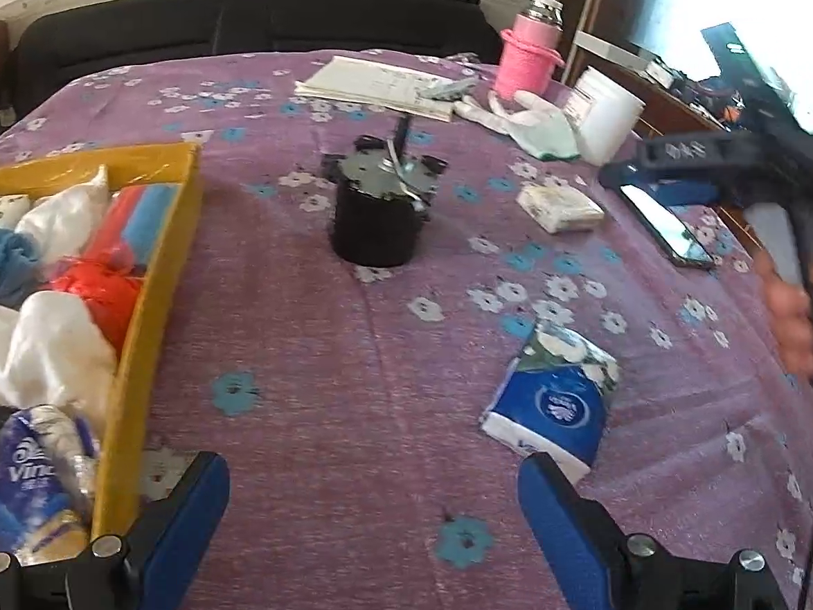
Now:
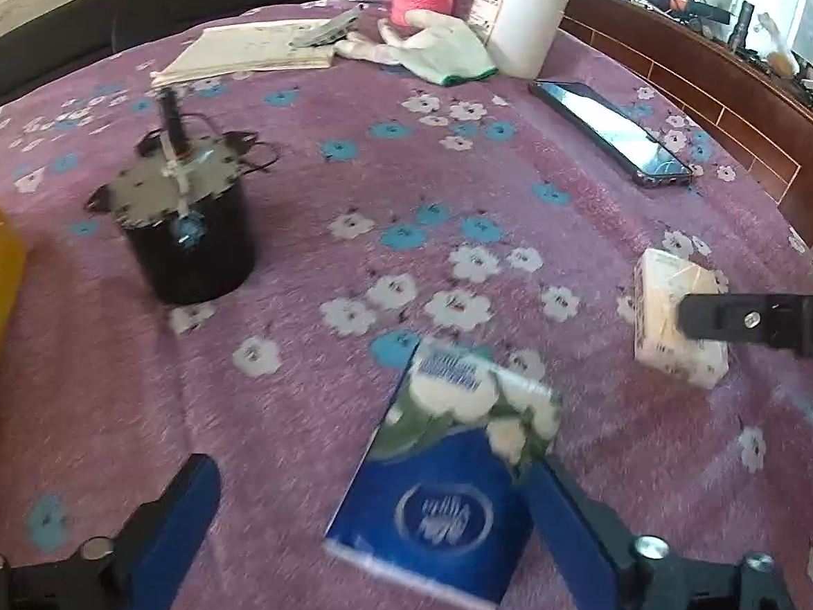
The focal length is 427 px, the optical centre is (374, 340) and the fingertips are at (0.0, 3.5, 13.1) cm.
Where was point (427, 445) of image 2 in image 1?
[551, 368]
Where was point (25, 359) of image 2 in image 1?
[211, 272]
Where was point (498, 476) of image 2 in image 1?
[591, 391]
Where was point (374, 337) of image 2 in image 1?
[503, 316]
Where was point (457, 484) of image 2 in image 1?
[568, 391]
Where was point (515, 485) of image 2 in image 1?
[601, 397]
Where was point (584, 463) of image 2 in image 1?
[626, 416]
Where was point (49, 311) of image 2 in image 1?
[233, 243]
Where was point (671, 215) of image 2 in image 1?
[693, 289]
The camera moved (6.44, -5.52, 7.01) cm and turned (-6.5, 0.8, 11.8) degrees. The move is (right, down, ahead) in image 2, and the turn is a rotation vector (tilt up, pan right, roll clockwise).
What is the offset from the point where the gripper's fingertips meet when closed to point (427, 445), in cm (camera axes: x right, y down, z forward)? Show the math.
Same point in image 1: (551, 368)
Lens distortion: small
Corrected for the turn = (551, 368) rotated by (6.5, -0.8, -11.8) degrees = (542, 284)
Disparity in y = 284 - 445 = -161 px
Pixels from centre = 284 - 340 = -56 px
Depth = (focal length · move down - pixels from centre · move ahead) / disparity = (427 · (-5.52) - (-56) · 7.01) / (-161) = (-2357.04 - (-392.56)) / (-161) = -1964.48 / (-161) = 12.2 cm
Right of the camera = (x - centre x) · depth / focal length = (427 - 374) · 12.2 / 427 = 1.5 cm
Down from the camera = (y - centre y) · depth / focal length = (445 - 340) · 12.2 / 427 = 3.0 cm
Offset = (right, down, depth) - fingertips = (1.5, 3.0, 12.2) - (0.0, 3.5, 13.1) = (1.5, -0.5, -0.9) cm
Between the fingers? yes
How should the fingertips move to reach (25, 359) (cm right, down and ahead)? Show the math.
Same point in image 1: (211, 272)
Lens distortion: too large to triangulate
Depth ≈ 15.6 cm
Right of the camera ≈ -16.9 cm
Down from the camera ≈ 0.9 cm
Offset = (right, down, depth) - fingertips = (-16.9, 0.9, 15.6) - (0.0, 3.5, 13.1) = (-16.9, -2.6, 2.5) cm
Between the fingers? no
